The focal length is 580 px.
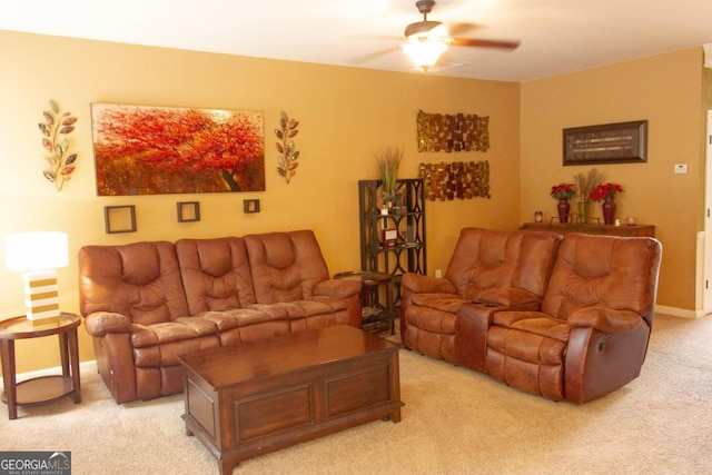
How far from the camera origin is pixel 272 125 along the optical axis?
5.27 metres

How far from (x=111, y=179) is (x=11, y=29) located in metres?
1.22

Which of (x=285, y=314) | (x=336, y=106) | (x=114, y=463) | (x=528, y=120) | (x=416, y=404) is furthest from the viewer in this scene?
(x=528, y=120)

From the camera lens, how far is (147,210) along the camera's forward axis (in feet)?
15.5

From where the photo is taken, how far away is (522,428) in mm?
3330

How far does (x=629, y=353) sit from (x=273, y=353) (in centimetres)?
231

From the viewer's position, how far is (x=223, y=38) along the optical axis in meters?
4.52

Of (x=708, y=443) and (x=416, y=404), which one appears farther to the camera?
(x=416, y=404)

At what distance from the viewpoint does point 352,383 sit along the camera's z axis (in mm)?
3283

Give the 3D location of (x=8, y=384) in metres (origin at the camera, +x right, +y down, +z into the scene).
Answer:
(-2.12, 0.89, 3.55)

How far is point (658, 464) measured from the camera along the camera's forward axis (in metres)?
2.88

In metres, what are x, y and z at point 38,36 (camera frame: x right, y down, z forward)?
(-2.30, -1.46, 4.22)

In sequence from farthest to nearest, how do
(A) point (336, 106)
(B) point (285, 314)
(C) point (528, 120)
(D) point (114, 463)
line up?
1. (C) point (528, 120)
2. (A) point (336, 106)
3. (B) point (285, 314)
4. (D) point (114, 463)

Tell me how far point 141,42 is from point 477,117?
145 inches

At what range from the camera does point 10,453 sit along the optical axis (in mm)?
3170

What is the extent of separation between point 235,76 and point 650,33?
3.49 m

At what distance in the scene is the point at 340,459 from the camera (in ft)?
9.87

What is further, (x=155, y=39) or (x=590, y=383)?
(x=155, y=39)

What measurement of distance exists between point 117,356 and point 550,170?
508 cm

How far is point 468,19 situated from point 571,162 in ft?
9.59

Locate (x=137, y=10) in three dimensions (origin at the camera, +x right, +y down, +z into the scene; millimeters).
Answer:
(-1414, -1468, 3773)

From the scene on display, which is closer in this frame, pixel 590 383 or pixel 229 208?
pixel 590 383

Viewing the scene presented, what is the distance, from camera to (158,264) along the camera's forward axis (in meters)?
4.45
